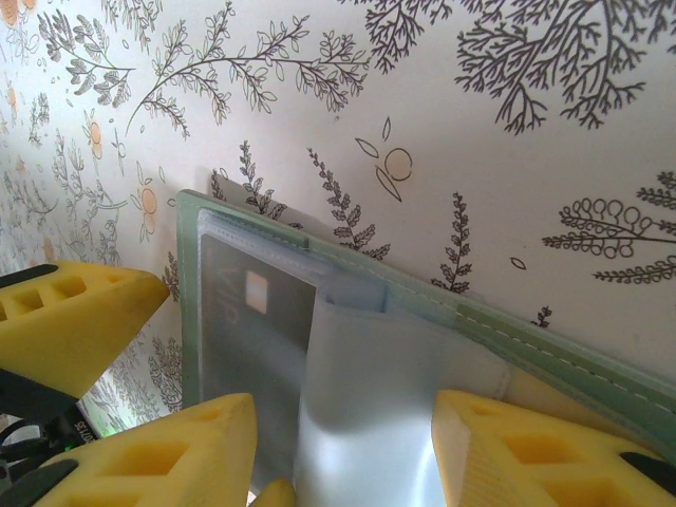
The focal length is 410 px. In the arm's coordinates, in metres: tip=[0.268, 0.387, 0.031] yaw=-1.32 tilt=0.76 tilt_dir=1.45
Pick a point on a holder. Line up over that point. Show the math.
Holder: pixel (549, 349)
Going straight down, the gripper lands at: (351, 407)
Gap right in the picture: about 0.038 m
Gap up in the picture: about 0.019 m
Picture right, in the arm's axes = (cos(yaw), sin(yaw)) = (cos(-1.32), sin(-1.32)) = (0.248, -0.969)
Picture up, in the arm's axes = (-sin(yaw), cos(yaw)) = (0.969, 0.248)
Move = gap right * picture right + gap up * picture up = 0.038 * (0.248, -0.969) + 0.019 * (0.969, 0.248) = (0.028, -0.032) m
Goal = tip + move = (0.268, 0.387) + (0.028, -0.032) = (0.296, 0.355) m
Distance to move = sqrt(0.028^2 + (-0.032)^2) = 0.043 m
Lined up before the move (within 0.02 m)? 0.043 >= 0.02, so no
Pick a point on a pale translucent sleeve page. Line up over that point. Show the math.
Pale translucent sleeve page: pixel (369, 423)
Going straight down, the gripper lands at: (351, 407)
Gap right in the picture: about 0.003 m
Gap up in the picture: about -0.005 m
Picture right, in the arm's axes = (cos(yaw), sin(yaw)) = (cos(-1.32), sin(-1.32)) = (0.248, -0.969)
Picture up, in the arm's axes = (-sin(yaw), cos(yaw)) = (0.969, 0.248)
Move = gap right * picture right + gap up * picture up = 0.003 * (0.248, -0.969) + (-0.005) * (0.969, 0.248) = (-0.004, -0.004) m
Goal = tip + move = (0.268, 0.387) + (-0.004, -0.004) = (0.264, 0.383) m
Distance to move = sqrt((-0.004)^2 + (-0.004)^2) = 0.006 m
Lined up before the move (within 0.02 m)? 0.006 < 0.02, so yes
